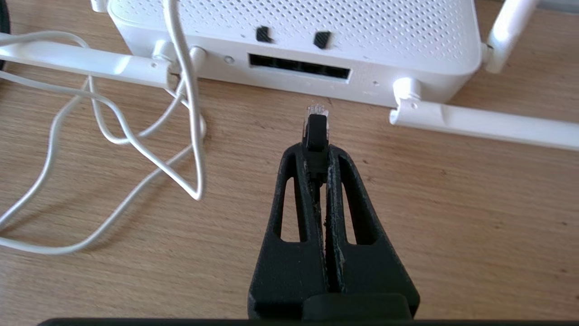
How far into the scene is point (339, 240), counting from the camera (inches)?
3in, roughly.
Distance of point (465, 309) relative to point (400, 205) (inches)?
Looks like 2in.
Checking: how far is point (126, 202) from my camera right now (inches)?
That's 6in.
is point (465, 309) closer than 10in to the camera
yes
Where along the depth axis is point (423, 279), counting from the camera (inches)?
About 5in from the camera.
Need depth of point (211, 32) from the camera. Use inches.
Estimated at 6in.
